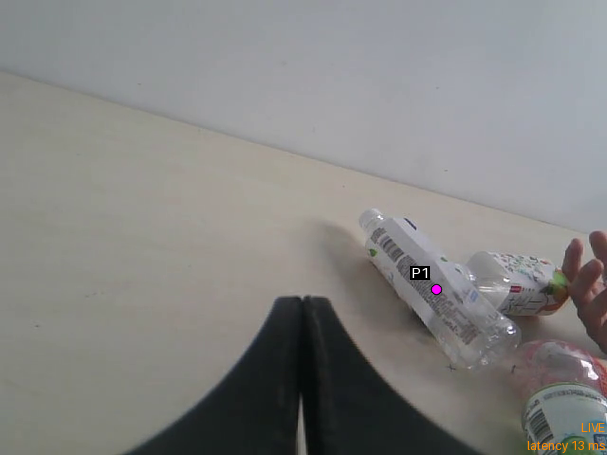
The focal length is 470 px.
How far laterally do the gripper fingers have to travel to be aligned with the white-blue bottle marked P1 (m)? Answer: 0.12 meters to the right
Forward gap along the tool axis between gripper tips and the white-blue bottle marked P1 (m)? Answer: 0.28 meters
